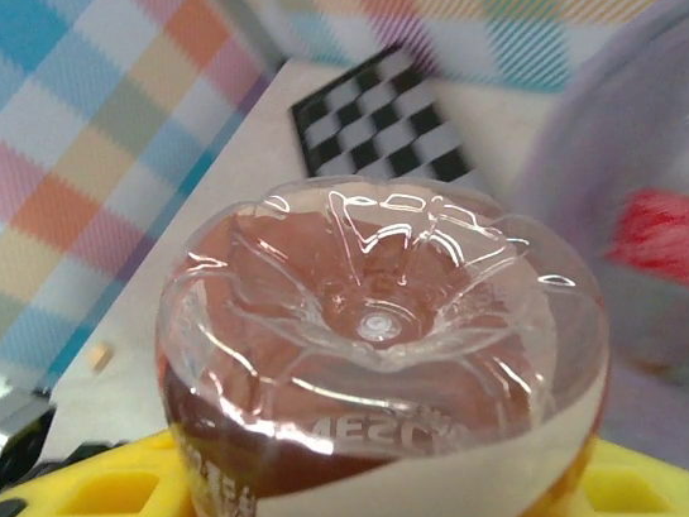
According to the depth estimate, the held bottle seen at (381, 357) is 6.1 centimeters from the camera.
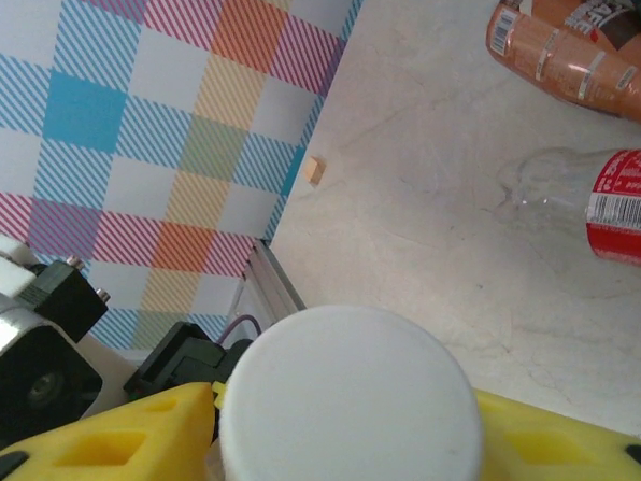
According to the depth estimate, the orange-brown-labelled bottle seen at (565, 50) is 25.1 centimeters from the camera.
